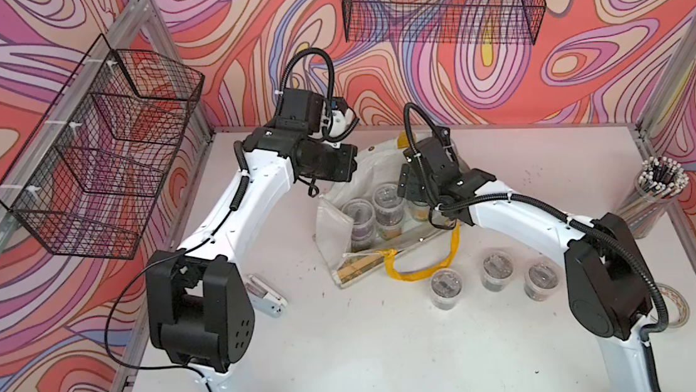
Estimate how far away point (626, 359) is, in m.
0.582
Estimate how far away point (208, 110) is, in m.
1.205
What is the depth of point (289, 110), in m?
0.690
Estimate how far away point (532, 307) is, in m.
0.915
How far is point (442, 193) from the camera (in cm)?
71.2
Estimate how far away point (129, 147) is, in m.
0.942
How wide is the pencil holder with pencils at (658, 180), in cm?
10.3
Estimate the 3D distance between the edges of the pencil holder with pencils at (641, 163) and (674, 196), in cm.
8.6
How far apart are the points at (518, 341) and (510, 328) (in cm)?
2.7
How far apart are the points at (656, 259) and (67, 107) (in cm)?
114.2
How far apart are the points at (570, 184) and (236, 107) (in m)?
0.872
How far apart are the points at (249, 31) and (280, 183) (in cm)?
58.6
